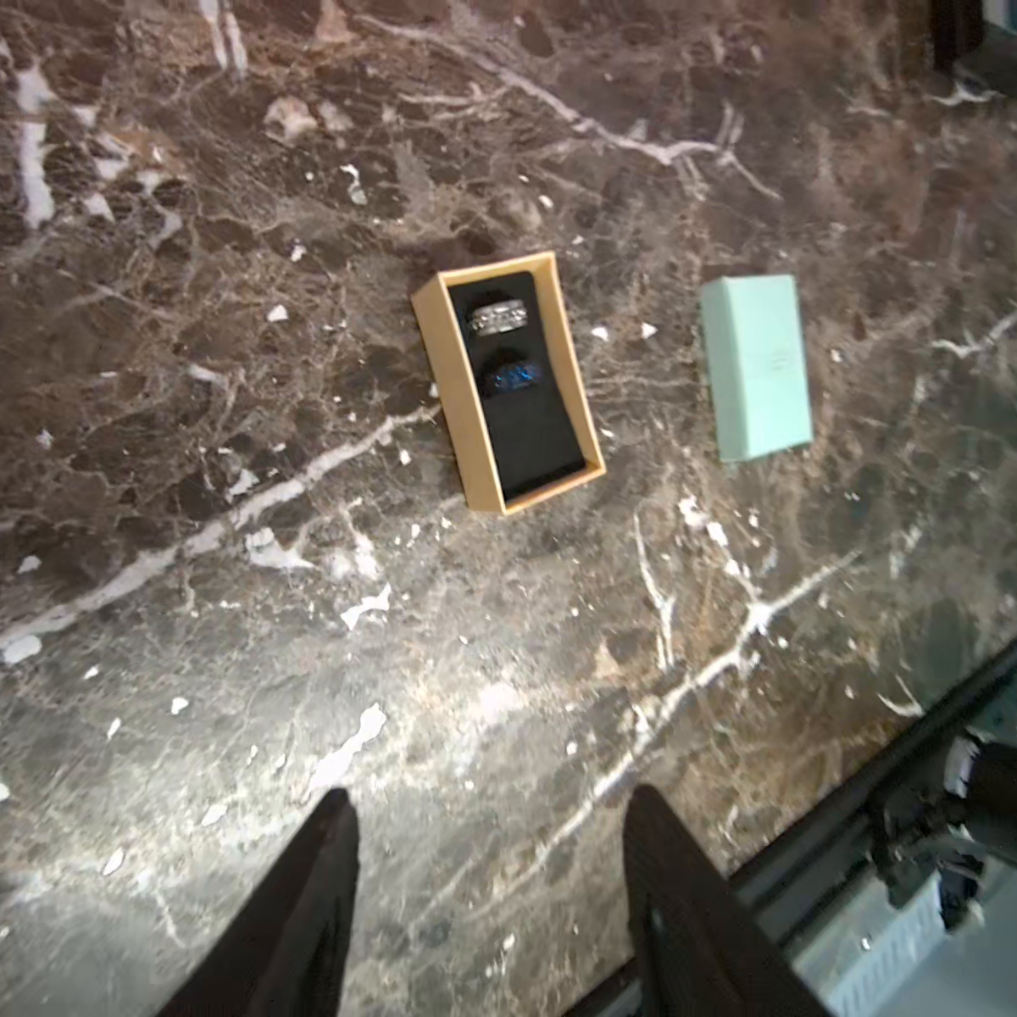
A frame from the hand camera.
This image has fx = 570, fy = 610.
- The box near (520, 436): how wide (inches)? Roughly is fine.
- 2in.
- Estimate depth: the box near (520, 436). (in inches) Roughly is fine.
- 8in.
